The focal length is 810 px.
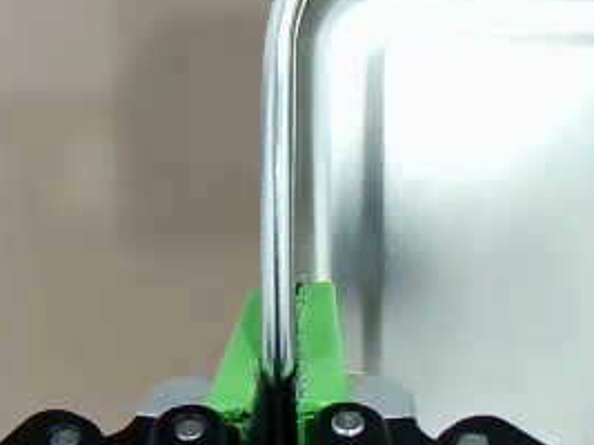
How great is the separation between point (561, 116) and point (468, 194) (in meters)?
0.03

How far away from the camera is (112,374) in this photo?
0.35m

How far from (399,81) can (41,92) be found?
193mm

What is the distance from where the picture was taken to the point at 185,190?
34.5 cm

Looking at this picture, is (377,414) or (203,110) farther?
(203,110)

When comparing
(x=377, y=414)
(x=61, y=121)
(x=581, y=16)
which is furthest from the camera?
(x=61, y=121)

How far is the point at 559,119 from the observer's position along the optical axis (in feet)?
0.68

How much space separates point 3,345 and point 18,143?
9.0 cm

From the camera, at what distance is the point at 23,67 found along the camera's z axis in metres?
0.34

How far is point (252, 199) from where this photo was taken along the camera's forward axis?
1.142ft

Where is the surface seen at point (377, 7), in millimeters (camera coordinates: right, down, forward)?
(20, -54, 200)

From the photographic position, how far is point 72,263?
343 millimetres

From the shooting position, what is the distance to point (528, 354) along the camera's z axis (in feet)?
0.72

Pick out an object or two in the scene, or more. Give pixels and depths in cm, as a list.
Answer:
- empty pan (577, 179): 21.1 cm

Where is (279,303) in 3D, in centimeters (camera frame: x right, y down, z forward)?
(-0.3, 1.5, 14.4)

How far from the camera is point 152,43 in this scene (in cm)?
33.9

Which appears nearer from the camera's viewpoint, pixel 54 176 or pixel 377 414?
pixel 377 414

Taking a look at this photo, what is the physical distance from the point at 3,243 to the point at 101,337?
0.06 metres
